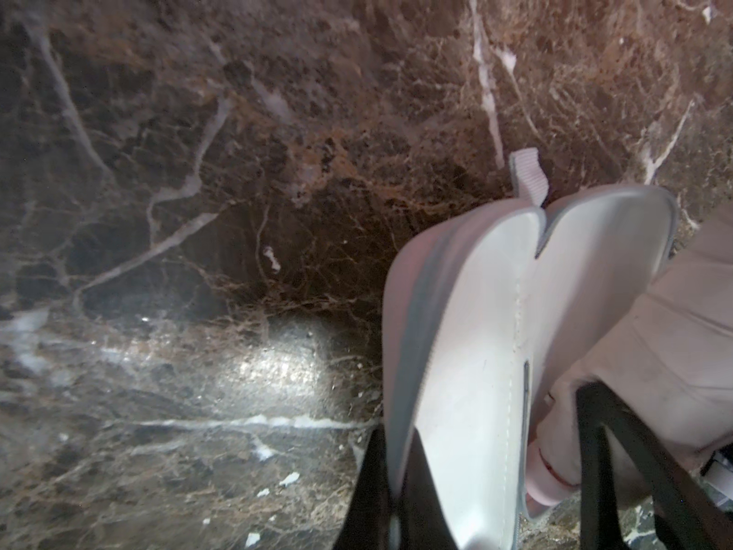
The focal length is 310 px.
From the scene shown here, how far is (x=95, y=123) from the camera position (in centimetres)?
9.2

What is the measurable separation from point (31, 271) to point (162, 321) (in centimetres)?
3.5

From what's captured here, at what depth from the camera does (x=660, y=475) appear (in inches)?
4.00

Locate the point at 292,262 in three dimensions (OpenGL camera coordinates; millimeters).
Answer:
(-28, 5, -119)

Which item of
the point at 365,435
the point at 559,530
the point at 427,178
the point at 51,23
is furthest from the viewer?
the point at 559,530

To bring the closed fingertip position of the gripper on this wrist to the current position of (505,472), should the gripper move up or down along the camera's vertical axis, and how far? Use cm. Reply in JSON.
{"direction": "down", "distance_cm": 4.4}

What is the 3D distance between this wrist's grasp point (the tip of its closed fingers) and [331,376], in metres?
0.047

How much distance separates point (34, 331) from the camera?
0.100 m

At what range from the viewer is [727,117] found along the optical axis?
0.606 feet

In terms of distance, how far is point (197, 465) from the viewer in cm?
12.8

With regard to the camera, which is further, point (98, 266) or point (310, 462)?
point (310, 462)

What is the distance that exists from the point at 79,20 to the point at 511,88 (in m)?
0.148

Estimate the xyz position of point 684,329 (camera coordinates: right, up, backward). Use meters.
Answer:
(0.113, -0.018, -0.103)

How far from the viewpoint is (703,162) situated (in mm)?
188

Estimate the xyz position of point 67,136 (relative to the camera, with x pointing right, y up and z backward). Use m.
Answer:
(-0.083, 0.036, -0.091)

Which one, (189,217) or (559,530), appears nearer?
(189,217)

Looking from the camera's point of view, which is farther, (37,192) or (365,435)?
(365,435)

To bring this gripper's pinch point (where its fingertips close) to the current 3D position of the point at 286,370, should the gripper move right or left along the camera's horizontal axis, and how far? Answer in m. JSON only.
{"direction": "left", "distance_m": 0.039}

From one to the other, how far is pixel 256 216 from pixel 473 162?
94 mm

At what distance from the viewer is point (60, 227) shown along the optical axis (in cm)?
9.6

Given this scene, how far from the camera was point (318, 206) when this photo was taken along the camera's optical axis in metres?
0.117

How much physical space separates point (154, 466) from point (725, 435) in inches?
8.23

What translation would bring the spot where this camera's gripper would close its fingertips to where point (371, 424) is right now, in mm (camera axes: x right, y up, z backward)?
(-4, -19, -54)

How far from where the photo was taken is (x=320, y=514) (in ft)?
0.507

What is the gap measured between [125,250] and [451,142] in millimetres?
123

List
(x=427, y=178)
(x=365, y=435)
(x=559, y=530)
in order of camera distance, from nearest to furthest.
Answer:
(x=427, y=178) < (x=365, y=435) < (x=559, y=530)

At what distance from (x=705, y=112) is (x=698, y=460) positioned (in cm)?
19.4
